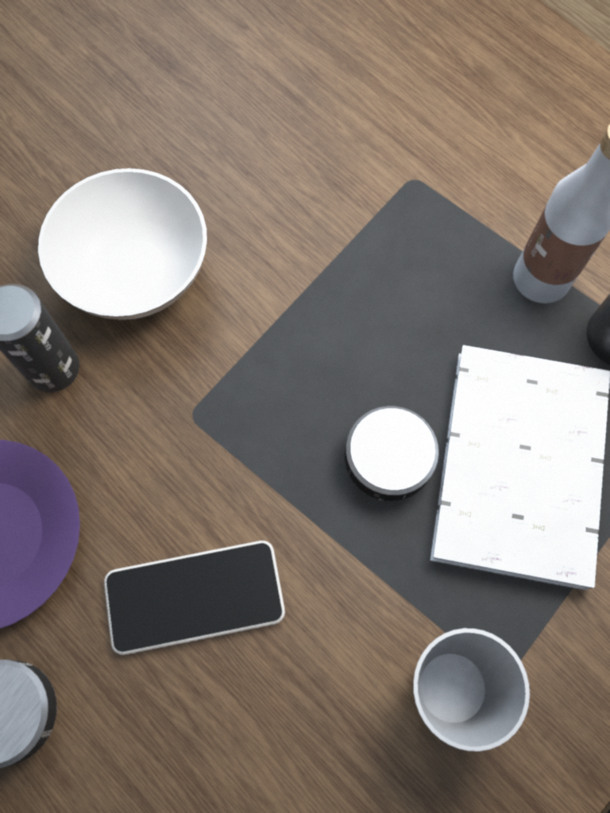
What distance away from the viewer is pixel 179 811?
67.2 cm

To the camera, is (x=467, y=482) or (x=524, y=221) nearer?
(x=467, y=482)

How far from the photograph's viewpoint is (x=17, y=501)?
2.470ft

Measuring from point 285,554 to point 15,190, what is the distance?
1.601 ft

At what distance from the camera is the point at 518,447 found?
29.64 inches

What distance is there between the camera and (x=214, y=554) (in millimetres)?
733

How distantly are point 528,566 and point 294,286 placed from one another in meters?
0.358

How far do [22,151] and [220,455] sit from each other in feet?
1.360

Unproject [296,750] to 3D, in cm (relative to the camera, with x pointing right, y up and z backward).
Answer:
(-0.7, -29.4, -68.8)

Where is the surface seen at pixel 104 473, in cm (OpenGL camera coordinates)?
(-19.1, -6.4, -76.6)

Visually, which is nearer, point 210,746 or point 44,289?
point 210,746

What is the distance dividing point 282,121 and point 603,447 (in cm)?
49.0

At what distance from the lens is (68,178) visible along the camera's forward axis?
87.3 centimetres

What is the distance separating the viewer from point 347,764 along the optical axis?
26.93 inches

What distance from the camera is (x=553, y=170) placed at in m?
0.879

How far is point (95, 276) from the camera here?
828mm

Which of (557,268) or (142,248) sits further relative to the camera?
(142,248)

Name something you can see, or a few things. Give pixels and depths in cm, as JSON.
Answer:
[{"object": "cup", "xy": [471, 689], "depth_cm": 70.0}, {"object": "book", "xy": [523, 468], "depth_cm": 74.6}]
